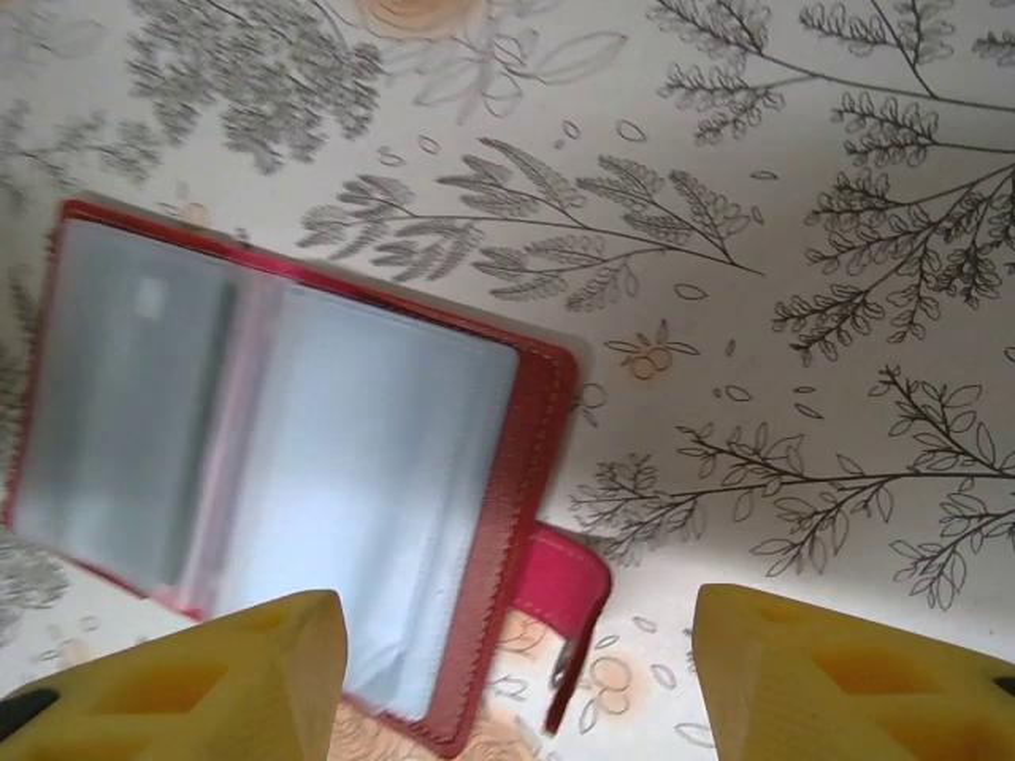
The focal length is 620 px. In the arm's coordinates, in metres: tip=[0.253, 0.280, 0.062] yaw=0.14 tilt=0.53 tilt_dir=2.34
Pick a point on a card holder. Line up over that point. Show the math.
Card holder: at (256, 427)
Where the gripper would land: (588, 531)
Error right in the picture ≈ -0.091 m
Error up in the picture ≈ 0.023 m
Picture right, in the arm's axes = (cos(yaw), sin(yaw)) = (cos(0.14), sin(0.14)) = (0.990, 0.140)
Picture up, in the arm's axes = (-sin(yaw), cos(yaw)) = (-0.140, 0.990)
Move = error right × picture right + error up × picture up = -0.091 × (0.990, 0.140) + 0.023 × (-0.140, 0.990) = (-0.093, 0.010) m
Target = tip + move = (0.253, 0.280) + (-0.093, 0.010) = (0.160, 0.290) m
Length of the move = √((-0.093)² + 0.010²) = 0.094 m
Lined up to begin with (within 0.02 m)? 0.094 ≥ 0.02, so no
